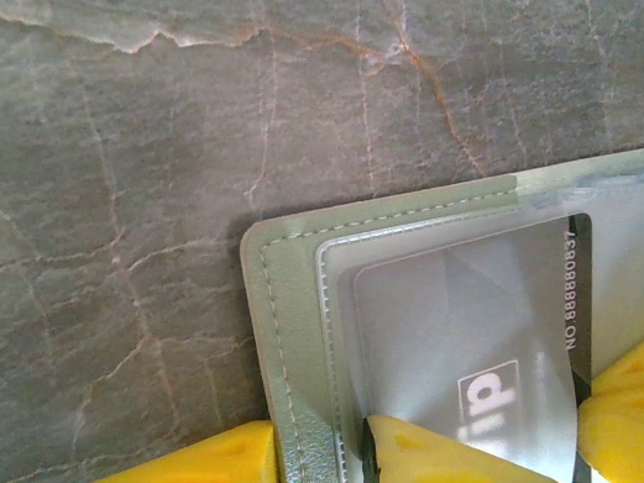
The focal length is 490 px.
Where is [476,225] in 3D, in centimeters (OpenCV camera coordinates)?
(3.2, -0.3, 10.0)

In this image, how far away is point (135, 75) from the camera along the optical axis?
0.074 m

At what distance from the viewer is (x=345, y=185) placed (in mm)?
90

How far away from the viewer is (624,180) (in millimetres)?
116

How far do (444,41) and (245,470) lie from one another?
83 mm

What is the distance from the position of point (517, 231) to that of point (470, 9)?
0.149 ft

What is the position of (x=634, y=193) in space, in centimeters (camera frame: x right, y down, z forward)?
(7.6, -1.2, 11.7)

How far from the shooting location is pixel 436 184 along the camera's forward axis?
0.321 feet

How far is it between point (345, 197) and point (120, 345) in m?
0.047

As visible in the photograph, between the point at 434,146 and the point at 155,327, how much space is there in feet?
0.203

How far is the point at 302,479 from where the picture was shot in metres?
0.093

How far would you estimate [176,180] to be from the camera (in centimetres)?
7.8

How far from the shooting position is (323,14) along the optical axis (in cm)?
8.4

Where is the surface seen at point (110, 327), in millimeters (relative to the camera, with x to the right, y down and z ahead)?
(-34, 14, 78)

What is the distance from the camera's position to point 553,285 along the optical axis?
108 millimetres

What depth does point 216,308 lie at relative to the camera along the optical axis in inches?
3.31

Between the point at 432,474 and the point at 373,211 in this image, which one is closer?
the point at 432,474

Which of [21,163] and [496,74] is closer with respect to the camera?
[21,163]

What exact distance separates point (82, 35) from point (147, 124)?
0.015 meters
